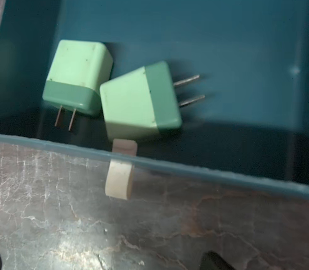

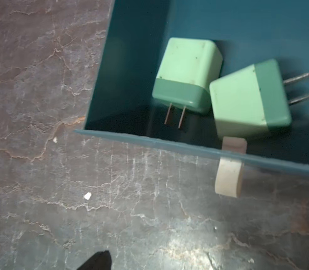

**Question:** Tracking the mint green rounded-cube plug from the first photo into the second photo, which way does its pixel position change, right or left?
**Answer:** right

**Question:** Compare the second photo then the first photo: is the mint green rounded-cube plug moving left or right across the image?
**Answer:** left

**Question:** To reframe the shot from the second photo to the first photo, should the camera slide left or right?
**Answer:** right

